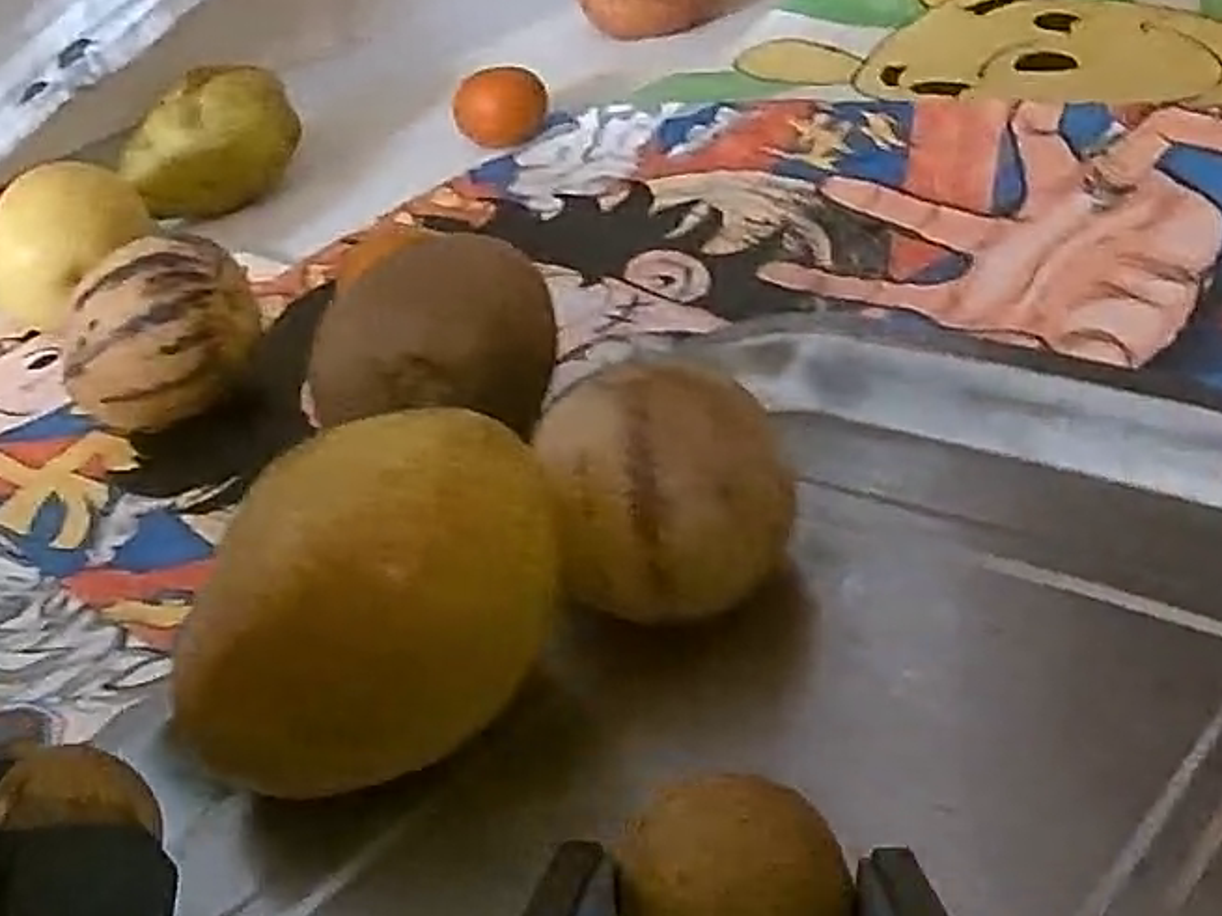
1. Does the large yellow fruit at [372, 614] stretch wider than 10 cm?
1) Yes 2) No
2) No
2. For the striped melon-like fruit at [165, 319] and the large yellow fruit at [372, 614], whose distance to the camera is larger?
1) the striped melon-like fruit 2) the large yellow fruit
1) the striped melon-like fruit
